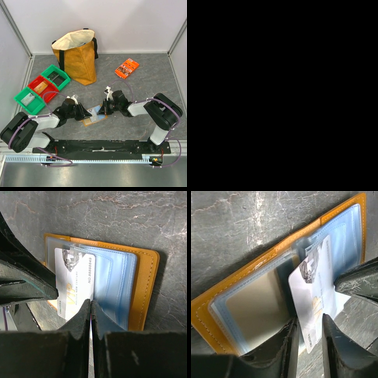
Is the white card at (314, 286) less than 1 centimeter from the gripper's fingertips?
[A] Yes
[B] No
[B] No
